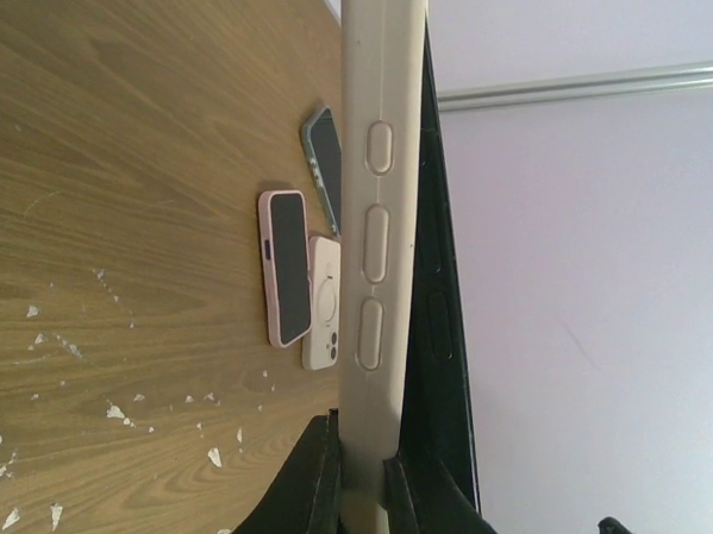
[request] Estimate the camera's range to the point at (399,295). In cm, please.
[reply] about 7.2 centimetres
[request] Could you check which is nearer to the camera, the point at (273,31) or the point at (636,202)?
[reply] the point at (273,31)
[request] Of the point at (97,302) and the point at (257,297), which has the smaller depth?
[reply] the point at (97,302)
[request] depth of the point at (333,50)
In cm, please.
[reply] about 58.6 centimetres
